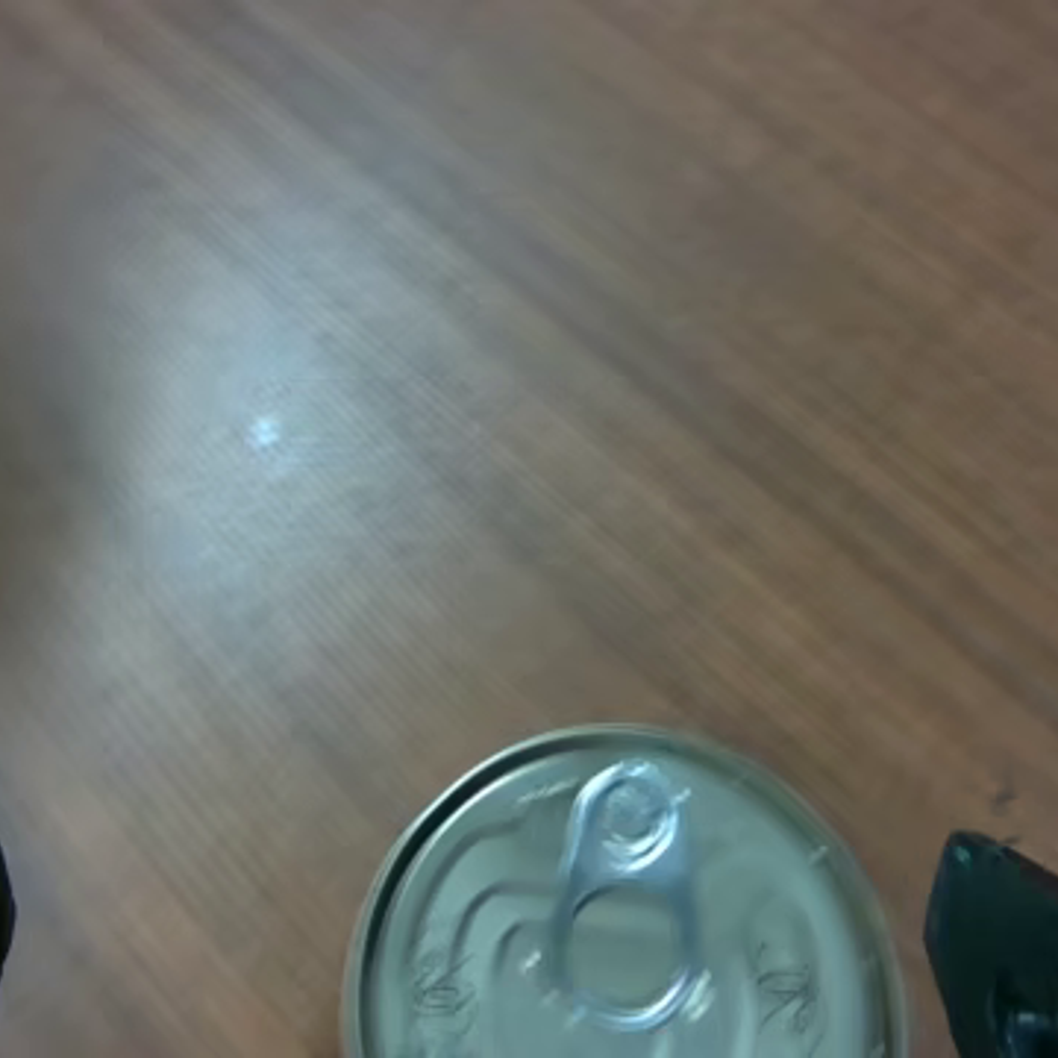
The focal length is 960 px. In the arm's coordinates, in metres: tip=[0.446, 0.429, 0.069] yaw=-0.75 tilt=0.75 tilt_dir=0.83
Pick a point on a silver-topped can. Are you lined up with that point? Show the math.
Silver-topped can: pixel (618, 912)
Going straight down, the gripper lands at: (470, 864)
Gap right in the picture ≈ 0.021 m
Gap up in the picture ≈ -0.006 m
Picture right, in the arm's axes = (cos(yaw), sin(yaw)) = (cos(-0.75), sin(-0.75)) = (0.732, -0.682)
Picture up, in the arm's axes = (-sin(yaw), cos(yaw)) = (0.682, 0.732)
Move = gap right × picture right + gap up × picture up = 0.021 × (0.732, -0.682) + (-0.006) × (0.682, 0.732) = (0.011, -0.019) m
New position = tip + move = (0.446, 0.429) + (0.011, -0.019) = (0.457, 0.410) m
Distance to move = √(0.011² + (-0.019)²) = 0.022 m
Lined up (within 0.02 m)? 0.022 ≥ 0.02, so no
